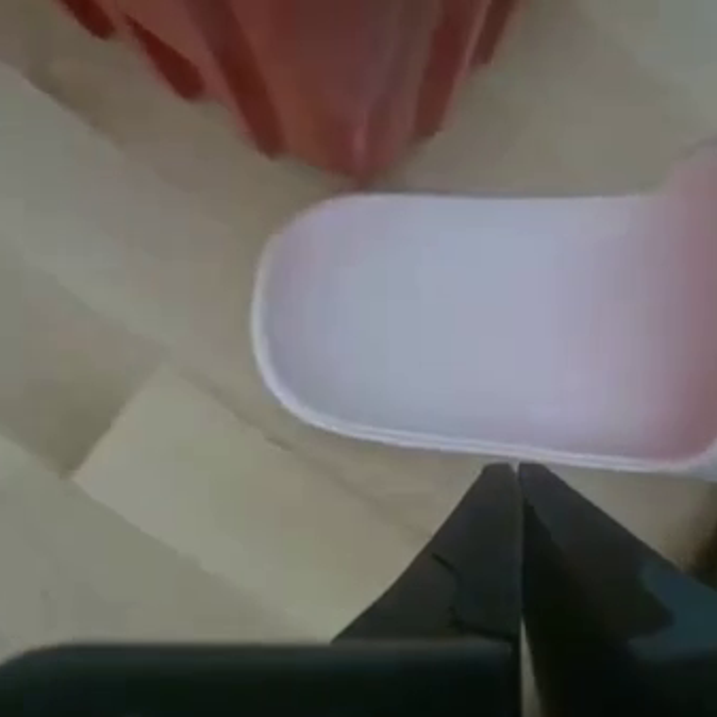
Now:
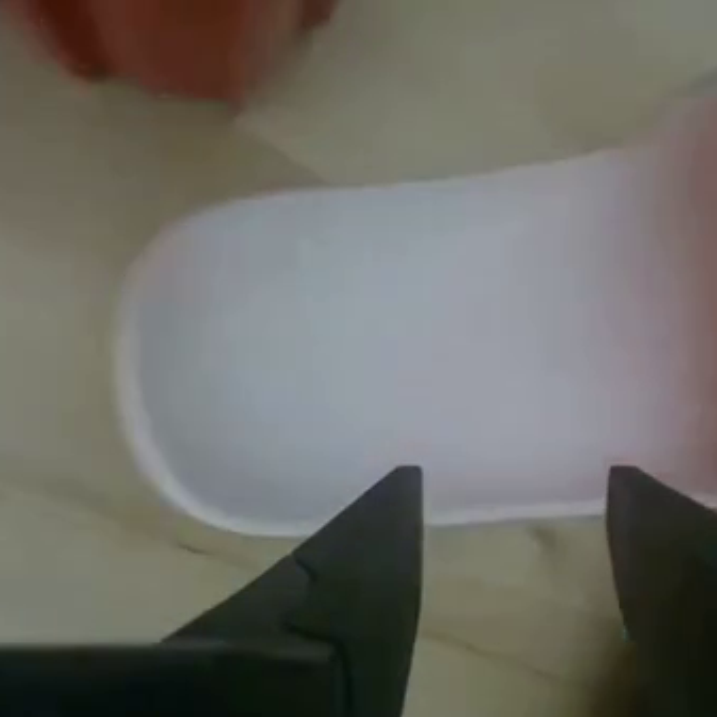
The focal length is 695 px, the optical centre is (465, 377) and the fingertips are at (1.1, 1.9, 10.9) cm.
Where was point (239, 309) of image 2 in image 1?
[341, 274]
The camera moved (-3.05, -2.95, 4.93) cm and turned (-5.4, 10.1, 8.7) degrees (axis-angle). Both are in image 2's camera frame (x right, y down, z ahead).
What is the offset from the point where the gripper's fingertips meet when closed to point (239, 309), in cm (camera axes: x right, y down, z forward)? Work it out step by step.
Same point in image 1: (341, 274)
Lens distortion: small
Corrected for the turn = (341, 274) rotated by (5.4, -10.1, -8.7) degrees = (185, 230)
Shift in y = 230 - 309 = -79 px
Pixels from centre = 230 - 377 = -147 px
Depth = (focal length * move down - pixels from centre * move ahead) / shift = (695 * (-2.95) - (-147) * 4.93) / (-79) = (-2050.25 - (-724.71)) / (-79) = -1325.54 / (-79) = 16.8 cm
Right of the camera = (x - centre x) * depth / focal length = (239 - 465) * 16.8 / 695 = -5.5 cm
Down from the camera = (y - centre y) * depth / focal length = (309 - 377) * 16.8 / 695 = -1.6 cm
From the fingertips = (right, down, depth) - fingertips = (-5.5, -1.6, 16.8) - (1.1, 1.9, 10.9) = (-6.6, -3.5, 5.9) cm
Between the fingers? no
